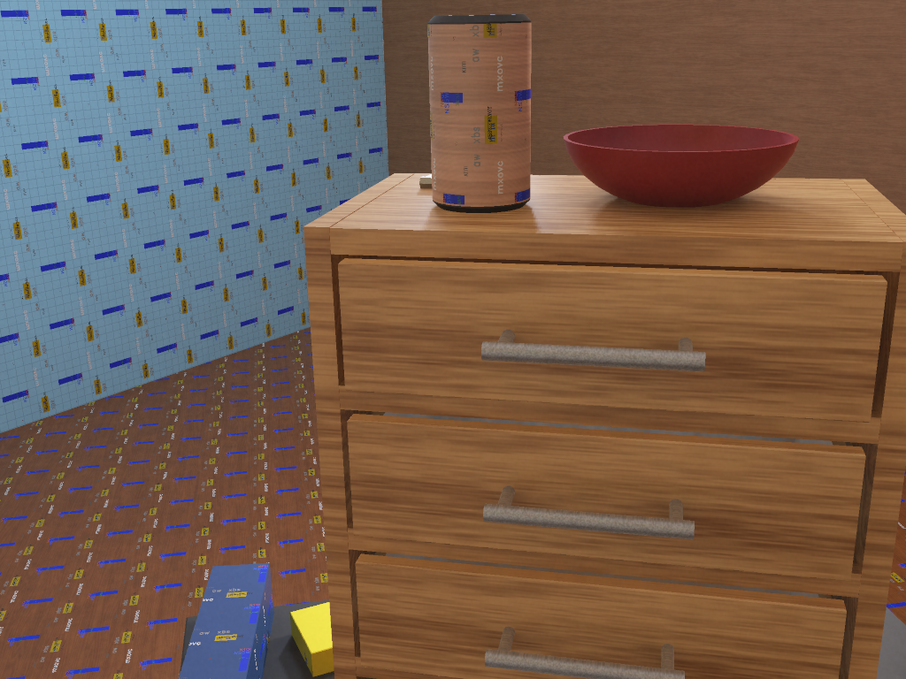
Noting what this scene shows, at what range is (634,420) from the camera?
1.965 feet

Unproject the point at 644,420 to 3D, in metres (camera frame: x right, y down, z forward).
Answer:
(0.117, 0.049, 0.598)

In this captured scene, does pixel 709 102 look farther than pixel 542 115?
No

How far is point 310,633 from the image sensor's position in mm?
1051

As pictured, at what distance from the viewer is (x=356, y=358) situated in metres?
0.61

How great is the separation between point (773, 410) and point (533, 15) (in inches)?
176.29

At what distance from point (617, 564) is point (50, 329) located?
154.35 inches

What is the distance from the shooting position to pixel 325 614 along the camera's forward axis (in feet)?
3.56

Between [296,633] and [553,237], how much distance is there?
0.67m

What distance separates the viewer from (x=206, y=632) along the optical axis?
993 millimetres

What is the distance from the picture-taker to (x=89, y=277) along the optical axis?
4.21 m

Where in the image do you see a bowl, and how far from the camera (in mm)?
[679, 169], 595 mm

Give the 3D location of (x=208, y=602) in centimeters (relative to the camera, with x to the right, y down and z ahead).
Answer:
(-26.0, 28.0, 104.4)

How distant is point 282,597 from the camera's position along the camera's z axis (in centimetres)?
284.1

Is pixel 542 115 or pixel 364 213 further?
pixel 542 115

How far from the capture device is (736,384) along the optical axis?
56.6cm

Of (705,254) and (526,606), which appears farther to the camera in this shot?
(526,606)

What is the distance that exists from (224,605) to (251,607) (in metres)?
0.03
